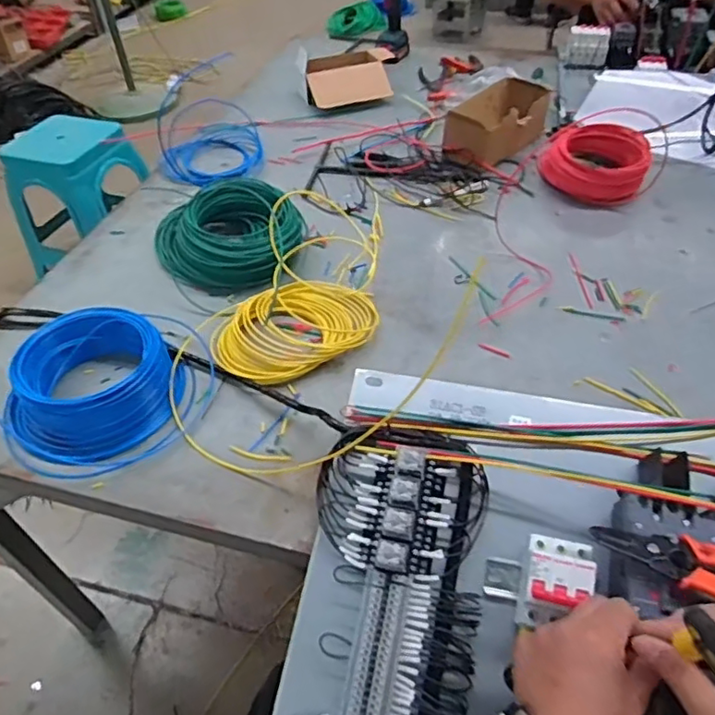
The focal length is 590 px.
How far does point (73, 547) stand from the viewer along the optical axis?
1257 millimetres

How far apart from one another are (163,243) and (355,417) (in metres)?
0.48

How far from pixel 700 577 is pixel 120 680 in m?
1.03

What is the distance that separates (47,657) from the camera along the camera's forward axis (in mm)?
1109

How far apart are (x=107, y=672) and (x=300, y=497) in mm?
737

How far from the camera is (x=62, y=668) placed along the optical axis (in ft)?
3.59

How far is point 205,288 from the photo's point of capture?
90.1cm

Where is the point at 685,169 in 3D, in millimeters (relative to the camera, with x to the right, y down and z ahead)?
(598, -342, 1084)

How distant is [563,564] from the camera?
50.5cm

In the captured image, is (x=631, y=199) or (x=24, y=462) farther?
(x=631, y=199)

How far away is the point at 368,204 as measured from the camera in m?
1.05

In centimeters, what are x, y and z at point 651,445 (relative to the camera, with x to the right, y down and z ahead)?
(29.5, 8.9, 59.5)

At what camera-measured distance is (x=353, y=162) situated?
3.731ft

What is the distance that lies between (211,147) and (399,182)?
0.39 metres

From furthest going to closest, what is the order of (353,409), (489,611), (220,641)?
(220,641) → (353,409) → (489,611)

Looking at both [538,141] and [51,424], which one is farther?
[538,141]

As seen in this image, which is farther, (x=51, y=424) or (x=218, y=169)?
(x=218, y=169)

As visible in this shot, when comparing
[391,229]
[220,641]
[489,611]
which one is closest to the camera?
[489,611]

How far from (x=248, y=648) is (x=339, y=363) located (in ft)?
2.12

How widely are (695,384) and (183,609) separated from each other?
1.00m

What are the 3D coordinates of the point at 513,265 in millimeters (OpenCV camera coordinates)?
(240, -141, 915)

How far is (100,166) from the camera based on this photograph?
177.3cm

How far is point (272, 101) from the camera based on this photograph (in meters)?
1.39
